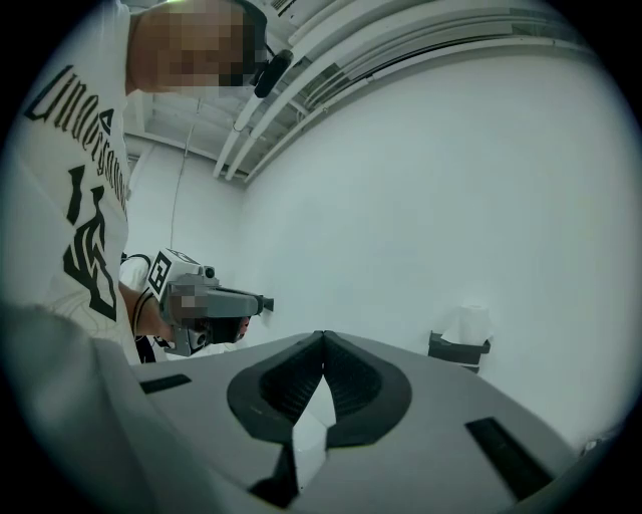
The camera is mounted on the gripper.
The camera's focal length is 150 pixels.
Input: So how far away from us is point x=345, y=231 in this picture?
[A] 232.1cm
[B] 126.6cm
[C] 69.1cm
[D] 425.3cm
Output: [C] 69.1cm
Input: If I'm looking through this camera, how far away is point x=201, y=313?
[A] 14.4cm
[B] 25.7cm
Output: [A] 14.4cm
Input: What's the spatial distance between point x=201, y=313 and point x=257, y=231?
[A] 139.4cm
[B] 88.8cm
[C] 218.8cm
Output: [A] 139.4cm
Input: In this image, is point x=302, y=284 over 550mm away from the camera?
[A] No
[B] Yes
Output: [B] Yes
